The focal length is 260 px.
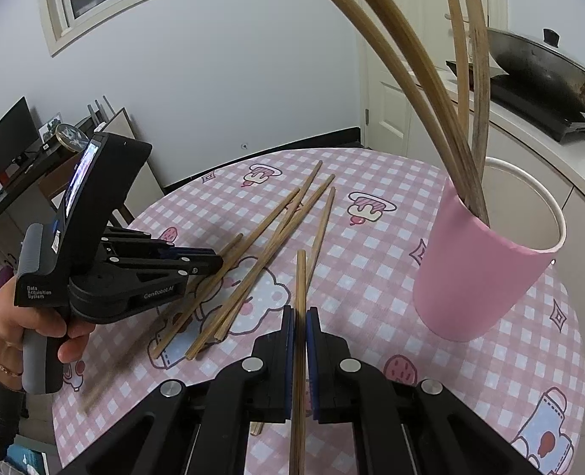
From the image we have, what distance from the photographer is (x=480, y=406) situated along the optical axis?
0.118 meters

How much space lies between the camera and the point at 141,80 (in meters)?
1.058

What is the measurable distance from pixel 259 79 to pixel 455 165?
150.1 cm

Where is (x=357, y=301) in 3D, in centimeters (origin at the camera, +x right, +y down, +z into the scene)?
(5.1, 5.0, 19.8)

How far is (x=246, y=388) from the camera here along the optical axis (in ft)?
0.223

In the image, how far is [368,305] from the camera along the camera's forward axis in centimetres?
19.4

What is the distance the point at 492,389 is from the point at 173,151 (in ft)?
5.511

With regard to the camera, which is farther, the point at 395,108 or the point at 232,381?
the point at 395,108

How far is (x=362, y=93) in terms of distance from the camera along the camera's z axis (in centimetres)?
143.6

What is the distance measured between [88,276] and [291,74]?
5.049 feet

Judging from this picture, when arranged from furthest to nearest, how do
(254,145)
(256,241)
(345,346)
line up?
(254,145), (256,241), (345,346)

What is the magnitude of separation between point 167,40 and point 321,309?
58.79 inches

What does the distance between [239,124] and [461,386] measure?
158.7 centimetres

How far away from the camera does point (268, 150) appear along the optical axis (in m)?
1.621

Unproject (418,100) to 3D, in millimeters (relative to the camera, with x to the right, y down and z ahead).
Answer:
(41, -45, 70)

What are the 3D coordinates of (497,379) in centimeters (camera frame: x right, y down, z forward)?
(15.1, 10.2, 12.7)

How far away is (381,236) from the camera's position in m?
0.238

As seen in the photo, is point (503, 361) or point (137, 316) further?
point (137, 316)

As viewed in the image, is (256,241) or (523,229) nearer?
(523,229)

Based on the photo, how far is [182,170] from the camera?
1.523 metres

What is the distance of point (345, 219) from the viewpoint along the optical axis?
26.0 cm

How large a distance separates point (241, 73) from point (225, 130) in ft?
1.185

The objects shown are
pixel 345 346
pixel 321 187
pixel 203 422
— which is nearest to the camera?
pixel 203 422
